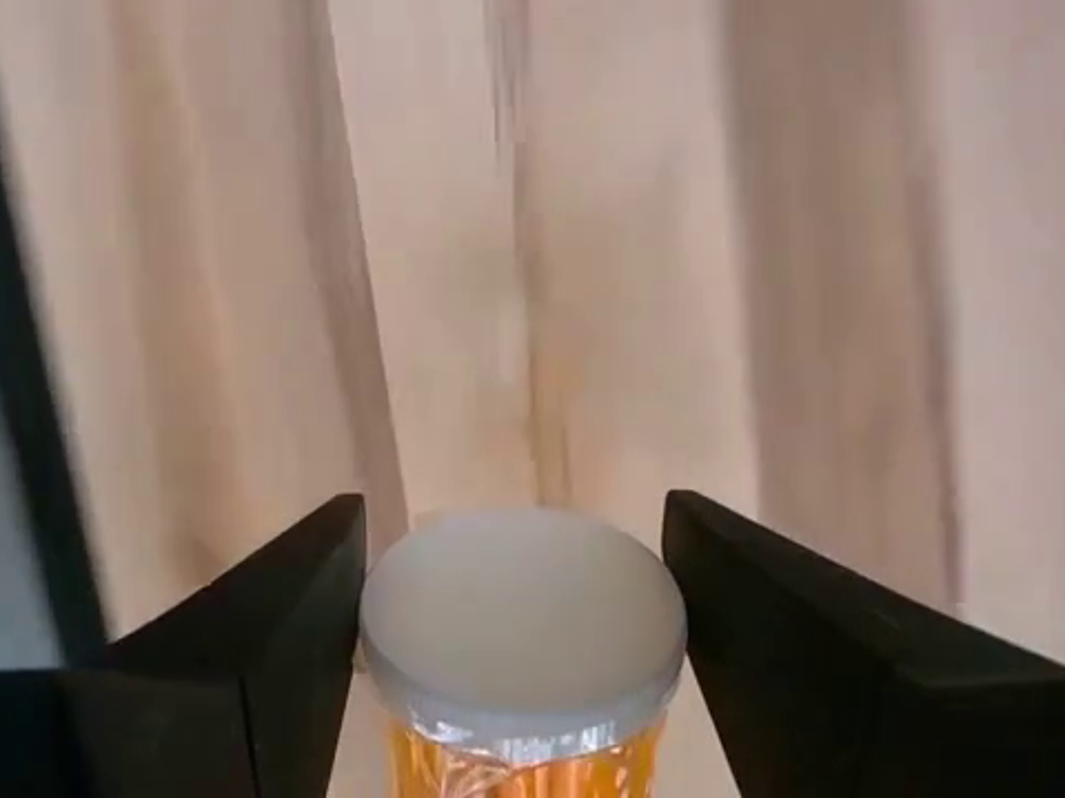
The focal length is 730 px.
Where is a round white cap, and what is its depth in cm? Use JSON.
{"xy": [524, 617], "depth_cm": 8.9}
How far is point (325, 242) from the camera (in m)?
0.178
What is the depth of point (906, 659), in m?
0.060
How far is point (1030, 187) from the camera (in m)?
0.153
